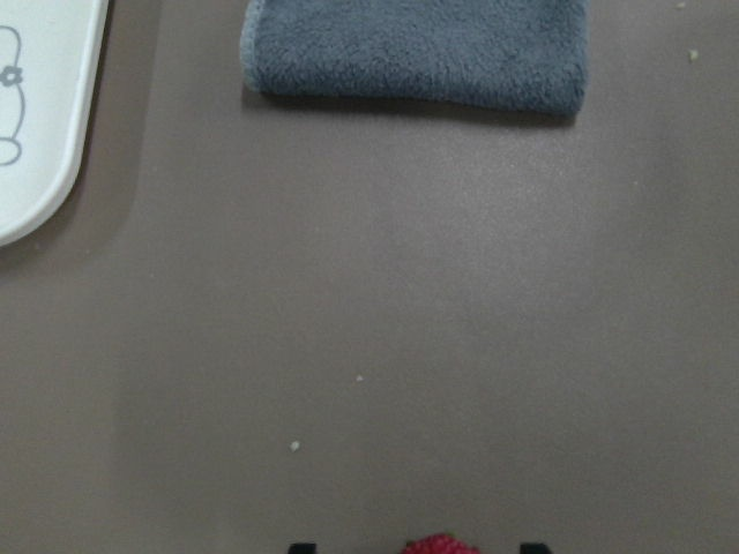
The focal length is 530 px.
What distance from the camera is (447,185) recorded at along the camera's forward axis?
0.615 ft

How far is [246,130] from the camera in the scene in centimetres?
19.9

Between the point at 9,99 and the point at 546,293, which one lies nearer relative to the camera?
the point at 546,293

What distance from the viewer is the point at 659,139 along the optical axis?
18.6 centimetres

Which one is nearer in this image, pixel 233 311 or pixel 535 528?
pixel 535 528

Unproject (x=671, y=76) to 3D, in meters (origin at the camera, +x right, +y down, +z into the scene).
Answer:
(0.108, -0.072, 0.192)

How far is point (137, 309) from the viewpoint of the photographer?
184 mm

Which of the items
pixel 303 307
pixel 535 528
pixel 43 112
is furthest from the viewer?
pixel 43 112

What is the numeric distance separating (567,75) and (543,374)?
0.330 ft

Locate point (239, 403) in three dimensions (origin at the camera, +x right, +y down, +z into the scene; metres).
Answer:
(-0.043, 0.042, 0.173)

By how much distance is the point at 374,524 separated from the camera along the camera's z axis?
0.526ft

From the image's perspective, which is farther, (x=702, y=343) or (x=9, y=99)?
(x=9, y=99)

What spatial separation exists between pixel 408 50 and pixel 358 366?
0.110m

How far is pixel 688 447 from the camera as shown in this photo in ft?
0.523

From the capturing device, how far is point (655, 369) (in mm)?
166

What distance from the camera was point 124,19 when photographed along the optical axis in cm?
21.8

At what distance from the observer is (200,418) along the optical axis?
173mm

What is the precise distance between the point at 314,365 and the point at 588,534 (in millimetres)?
96

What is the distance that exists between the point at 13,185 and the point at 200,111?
75mm

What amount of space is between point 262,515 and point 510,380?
8.7 cm

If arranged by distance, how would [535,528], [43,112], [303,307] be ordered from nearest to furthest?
[535,528], [303,307], [43,112]

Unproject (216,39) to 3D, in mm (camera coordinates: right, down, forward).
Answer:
(-61, -93, 211)

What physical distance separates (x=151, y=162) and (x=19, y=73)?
2.84 inches
